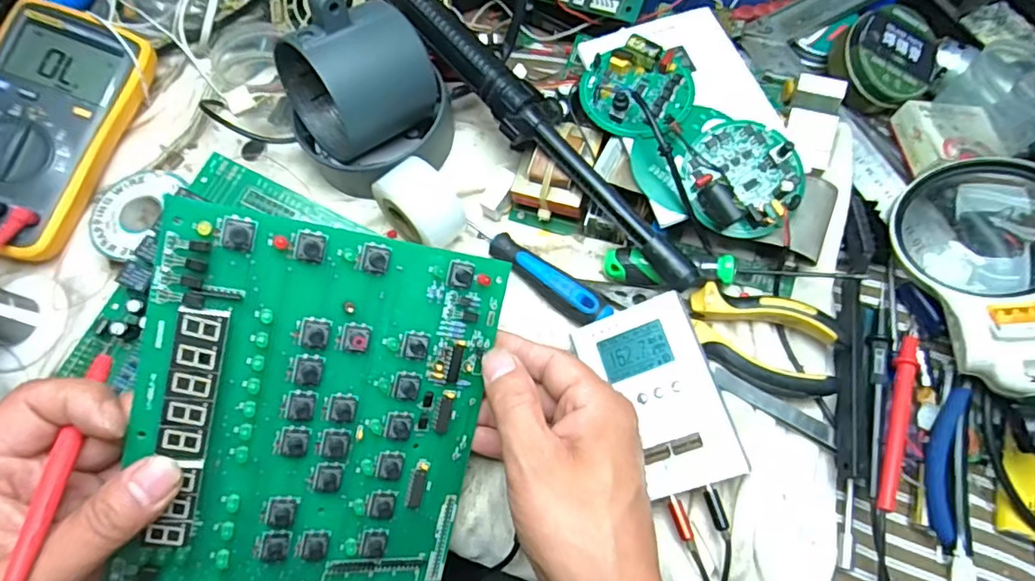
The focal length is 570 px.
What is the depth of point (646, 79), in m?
0.35
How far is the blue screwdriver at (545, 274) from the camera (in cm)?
37.6
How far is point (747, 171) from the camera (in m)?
0.33
